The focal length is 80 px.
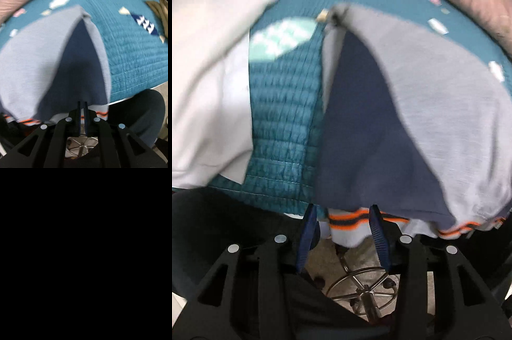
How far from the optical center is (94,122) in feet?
0.244

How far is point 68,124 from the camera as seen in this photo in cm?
7.1

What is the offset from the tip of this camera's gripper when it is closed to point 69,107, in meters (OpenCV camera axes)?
(-0.023, 0.007, 0.017)

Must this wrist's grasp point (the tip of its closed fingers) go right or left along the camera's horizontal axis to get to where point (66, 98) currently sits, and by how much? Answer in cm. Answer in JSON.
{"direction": "left", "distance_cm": 2.9}

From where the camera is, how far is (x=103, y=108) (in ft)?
0.447

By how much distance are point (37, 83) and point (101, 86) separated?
0.126 meters

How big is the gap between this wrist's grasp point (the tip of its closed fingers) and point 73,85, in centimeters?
4.0

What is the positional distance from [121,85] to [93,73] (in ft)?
0.178

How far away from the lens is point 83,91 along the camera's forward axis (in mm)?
138

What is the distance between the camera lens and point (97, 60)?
13.0 centimetres

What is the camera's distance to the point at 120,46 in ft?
0.395

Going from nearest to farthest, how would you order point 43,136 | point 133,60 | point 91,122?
point 43,136, point 91,122, point 133,60

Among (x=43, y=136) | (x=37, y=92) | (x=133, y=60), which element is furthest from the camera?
(x=37, y=92)

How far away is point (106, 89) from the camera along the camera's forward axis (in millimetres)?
133

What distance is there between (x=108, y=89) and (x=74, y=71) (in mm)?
66

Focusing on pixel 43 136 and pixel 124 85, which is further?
pixel 124 85

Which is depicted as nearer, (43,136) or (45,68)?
(43,136)

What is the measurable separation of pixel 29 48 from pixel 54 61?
0.077 metres

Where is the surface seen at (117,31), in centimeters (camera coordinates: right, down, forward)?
(6.6, -10.0, 11.8)

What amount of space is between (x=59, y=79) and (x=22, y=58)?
115 millimetres

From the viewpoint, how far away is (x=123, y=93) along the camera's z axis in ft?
0.427

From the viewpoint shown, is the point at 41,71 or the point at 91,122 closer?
the point at 91,122

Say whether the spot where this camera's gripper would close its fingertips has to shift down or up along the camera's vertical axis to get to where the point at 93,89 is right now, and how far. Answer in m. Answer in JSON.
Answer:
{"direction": "up", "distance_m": 0.028}

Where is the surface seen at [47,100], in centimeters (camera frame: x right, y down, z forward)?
(-7.5, 3.5, 14.9)

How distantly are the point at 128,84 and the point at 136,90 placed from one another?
0.88 inches

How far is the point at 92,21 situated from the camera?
122 mm

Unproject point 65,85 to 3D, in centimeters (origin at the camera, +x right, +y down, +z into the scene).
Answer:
(-3.2, 0.3, 14.1)
